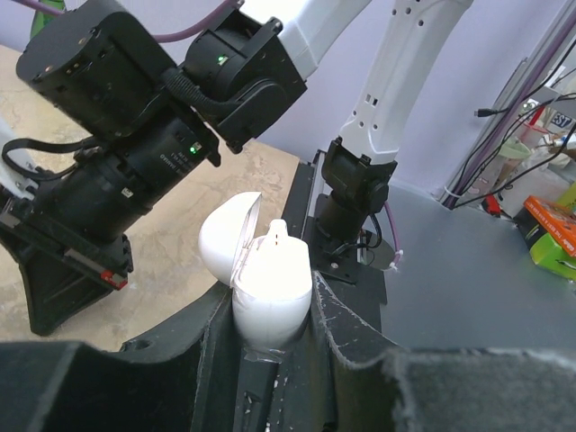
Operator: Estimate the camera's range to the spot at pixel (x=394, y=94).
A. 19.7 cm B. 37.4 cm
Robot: B
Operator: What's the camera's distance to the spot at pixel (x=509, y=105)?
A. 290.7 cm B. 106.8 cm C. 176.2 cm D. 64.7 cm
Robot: D
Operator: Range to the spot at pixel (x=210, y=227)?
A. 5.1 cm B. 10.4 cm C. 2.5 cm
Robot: B
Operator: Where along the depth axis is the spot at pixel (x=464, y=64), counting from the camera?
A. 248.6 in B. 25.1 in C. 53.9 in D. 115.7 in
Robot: B
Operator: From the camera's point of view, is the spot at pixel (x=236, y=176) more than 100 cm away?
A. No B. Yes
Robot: A
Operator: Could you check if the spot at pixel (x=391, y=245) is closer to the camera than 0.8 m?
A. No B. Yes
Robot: B
